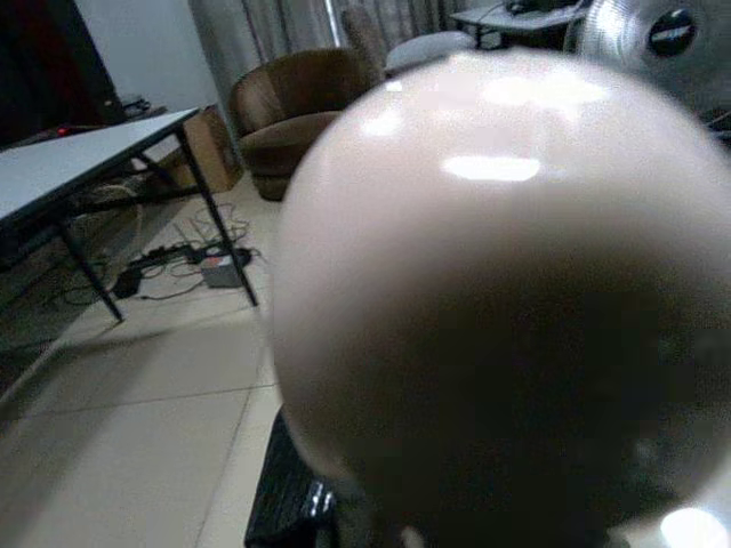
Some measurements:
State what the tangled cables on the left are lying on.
The tangled cables are lying on the tiled floor.
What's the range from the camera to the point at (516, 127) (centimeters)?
7 cm
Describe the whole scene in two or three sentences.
A large, shiny, pale rounded object fills much of the view, with its lower part in dark shadow. Behind it is a room with a pale tiled floor, a table with dark legs on the left and a brown upholstered chair near grey curtains. Cables lie on the floor by the table, and part of a fan shows at the upper right.
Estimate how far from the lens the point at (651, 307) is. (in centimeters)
6 cm
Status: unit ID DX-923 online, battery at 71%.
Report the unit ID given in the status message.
The unit ID is DX-923.
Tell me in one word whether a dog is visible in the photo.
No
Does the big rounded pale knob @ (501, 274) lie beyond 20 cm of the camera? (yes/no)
no
